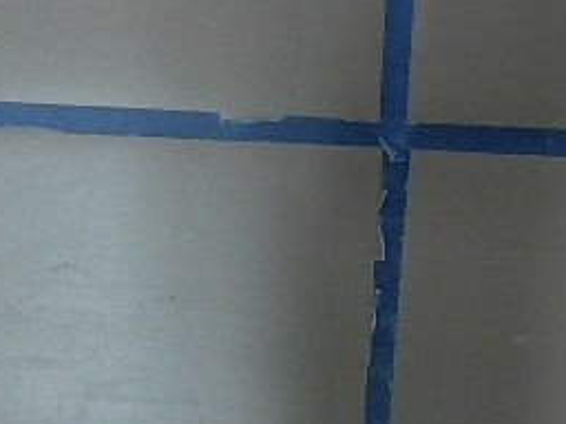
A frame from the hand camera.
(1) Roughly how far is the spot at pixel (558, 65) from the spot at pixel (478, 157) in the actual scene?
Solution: 0.04 m.
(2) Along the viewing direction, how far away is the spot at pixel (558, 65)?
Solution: 0.37 m.
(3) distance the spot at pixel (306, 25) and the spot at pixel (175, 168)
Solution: 0.07 m.
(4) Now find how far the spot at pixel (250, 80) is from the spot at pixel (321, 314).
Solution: 0.09 m.
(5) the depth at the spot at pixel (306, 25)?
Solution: 0.36 m.
